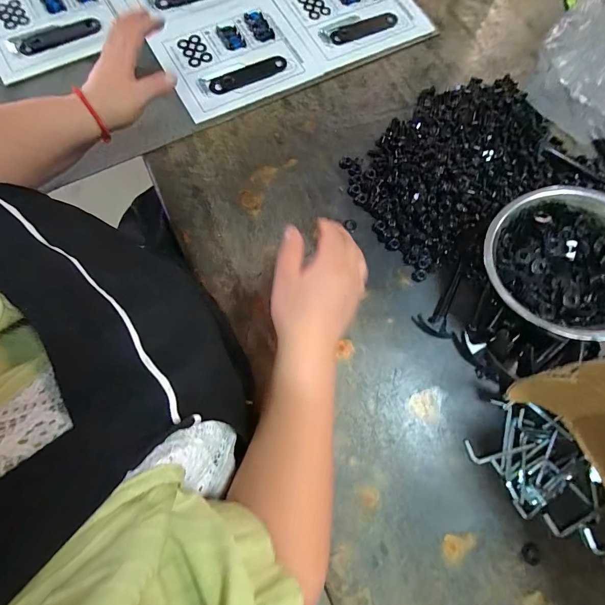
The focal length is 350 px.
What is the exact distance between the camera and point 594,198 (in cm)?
41.4

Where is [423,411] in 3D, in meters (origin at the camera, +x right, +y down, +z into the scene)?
(0.150, 0.135, 0.427)

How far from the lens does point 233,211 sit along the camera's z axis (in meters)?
0.491

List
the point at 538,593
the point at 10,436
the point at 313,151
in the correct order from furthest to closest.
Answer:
the point at 313,151, the point at 538,593, the point at 10,436

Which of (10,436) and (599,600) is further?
(599,600)

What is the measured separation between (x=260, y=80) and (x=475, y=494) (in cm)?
65.3

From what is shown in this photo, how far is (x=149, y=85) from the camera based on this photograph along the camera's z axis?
1.375 feet

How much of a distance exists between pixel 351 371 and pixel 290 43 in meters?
0.536

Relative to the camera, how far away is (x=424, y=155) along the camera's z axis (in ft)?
1.609

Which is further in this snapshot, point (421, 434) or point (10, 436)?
point (421, 434)

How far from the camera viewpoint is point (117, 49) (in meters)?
0.398

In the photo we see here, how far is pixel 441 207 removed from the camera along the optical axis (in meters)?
0.473

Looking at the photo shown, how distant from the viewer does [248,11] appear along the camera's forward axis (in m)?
0.573

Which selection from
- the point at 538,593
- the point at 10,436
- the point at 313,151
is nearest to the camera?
the point at 10,436

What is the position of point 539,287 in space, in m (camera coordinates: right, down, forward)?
(0.293, -0.019, 0.426)

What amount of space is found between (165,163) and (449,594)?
643 mm

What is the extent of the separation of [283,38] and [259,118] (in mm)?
156

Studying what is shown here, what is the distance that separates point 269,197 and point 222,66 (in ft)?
0.806

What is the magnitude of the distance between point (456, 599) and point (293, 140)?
2.041 feet

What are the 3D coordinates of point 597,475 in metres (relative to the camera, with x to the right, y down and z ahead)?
(0.349, 0.204, 0.409)

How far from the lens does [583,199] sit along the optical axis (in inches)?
16.47

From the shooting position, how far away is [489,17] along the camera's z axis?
0.636 m

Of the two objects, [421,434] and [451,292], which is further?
[451,292]
